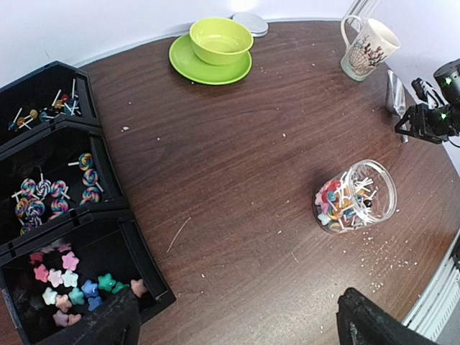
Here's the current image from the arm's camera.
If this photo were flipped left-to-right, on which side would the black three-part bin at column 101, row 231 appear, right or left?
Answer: right
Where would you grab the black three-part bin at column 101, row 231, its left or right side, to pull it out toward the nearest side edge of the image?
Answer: left
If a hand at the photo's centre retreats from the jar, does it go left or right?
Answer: left
